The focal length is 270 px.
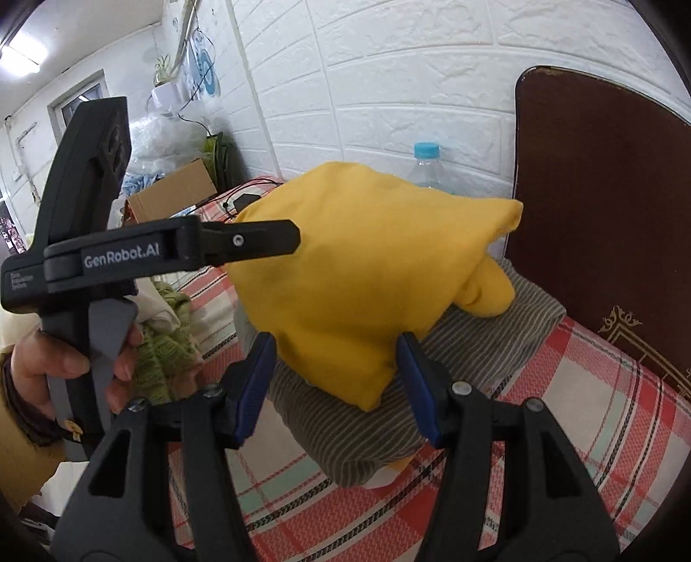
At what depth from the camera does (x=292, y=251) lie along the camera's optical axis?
0.12 metres

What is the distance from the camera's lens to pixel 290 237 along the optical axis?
0.12 m

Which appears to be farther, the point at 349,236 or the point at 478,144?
the point at 478,144

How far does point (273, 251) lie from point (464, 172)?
36.6 cm

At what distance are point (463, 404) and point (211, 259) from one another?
0.11 metres

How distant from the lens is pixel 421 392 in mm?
80

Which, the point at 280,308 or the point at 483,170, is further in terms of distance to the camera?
the point at 483,170

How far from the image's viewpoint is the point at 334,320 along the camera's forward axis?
0.12m

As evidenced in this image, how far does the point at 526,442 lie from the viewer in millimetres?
50

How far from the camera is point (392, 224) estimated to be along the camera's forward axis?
0.394 feet

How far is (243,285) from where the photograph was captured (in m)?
0.14

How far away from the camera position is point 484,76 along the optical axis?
235 millimetres

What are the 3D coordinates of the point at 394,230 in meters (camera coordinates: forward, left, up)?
(0.118, -0.025, 0.020)

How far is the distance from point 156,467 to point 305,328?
8.8 cm

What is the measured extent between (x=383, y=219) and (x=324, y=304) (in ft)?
0.16

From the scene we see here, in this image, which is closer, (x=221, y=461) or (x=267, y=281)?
(x=221, y=461)

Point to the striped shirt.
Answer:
[475, 341]

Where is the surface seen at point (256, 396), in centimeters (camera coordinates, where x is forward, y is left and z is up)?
(8.4, 3.0, -4.3)
